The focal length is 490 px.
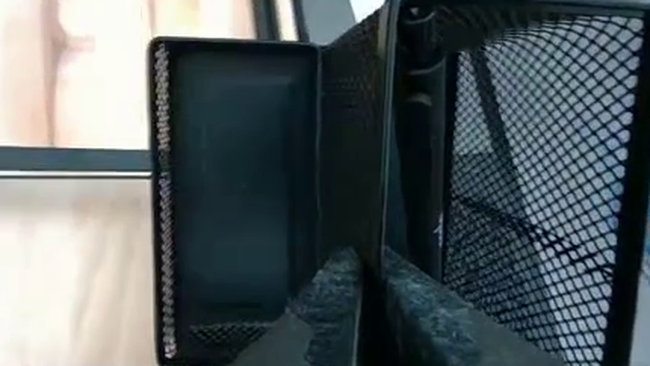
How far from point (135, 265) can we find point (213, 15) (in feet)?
0.84

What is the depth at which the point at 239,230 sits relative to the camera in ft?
0.59

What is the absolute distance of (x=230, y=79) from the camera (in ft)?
0.57

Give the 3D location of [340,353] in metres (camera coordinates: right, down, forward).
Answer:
(0.002, 0.021, 0.061)

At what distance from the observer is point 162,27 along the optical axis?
0.46 meters

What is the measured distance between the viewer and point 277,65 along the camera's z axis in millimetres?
172

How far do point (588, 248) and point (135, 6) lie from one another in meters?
0.45

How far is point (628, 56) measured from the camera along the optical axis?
11.7cm

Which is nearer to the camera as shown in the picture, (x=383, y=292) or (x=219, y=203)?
(x=383, y=292)

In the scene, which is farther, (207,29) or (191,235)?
(207,29)

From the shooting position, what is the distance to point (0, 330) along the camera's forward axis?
0.34 meters

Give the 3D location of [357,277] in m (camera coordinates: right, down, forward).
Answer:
(0.006, 0.017, 0.087)

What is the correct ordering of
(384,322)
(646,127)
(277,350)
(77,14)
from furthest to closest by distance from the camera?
(77,14) > (646,127) > (384,322) > (277,350)

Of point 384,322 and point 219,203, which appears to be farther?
point 219,203

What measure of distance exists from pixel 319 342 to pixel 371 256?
3.4 centimetres

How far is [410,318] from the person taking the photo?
0.235 ft

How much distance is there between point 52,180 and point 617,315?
1.271 ft

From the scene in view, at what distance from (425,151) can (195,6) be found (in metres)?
0.41

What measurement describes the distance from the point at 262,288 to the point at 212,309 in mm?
20

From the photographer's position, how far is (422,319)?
7.0 centimetres

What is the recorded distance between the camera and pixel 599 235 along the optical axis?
12.8cm

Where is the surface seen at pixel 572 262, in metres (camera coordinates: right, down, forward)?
(0.067, 0.022, 0.134)

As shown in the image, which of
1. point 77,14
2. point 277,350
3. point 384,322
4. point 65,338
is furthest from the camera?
point 77,14
